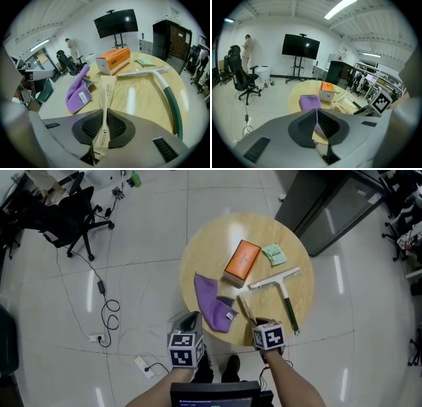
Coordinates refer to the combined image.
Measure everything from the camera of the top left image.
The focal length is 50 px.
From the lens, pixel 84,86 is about 0.2 metres away.
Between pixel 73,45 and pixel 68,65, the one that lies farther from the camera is pixel 73,45.
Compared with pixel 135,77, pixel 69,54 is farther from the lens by 3.0 metres.
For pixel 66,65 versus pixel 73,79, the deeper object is pixel 73,79.
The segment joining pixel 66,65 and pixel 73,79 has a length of 1.2 metres.
